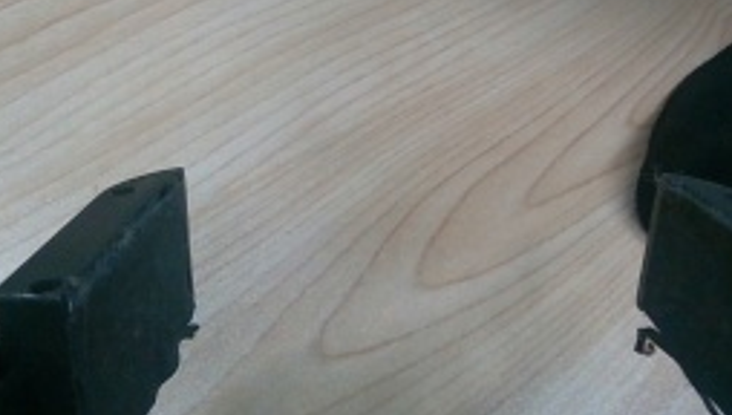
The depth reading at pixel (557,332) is 14.3cm.
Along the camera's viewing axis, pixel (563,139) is 17.8cm out.
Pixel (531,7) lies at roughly 21.2cm from the camera.
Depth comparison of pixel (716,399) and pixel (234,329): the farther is pixel (234,329).
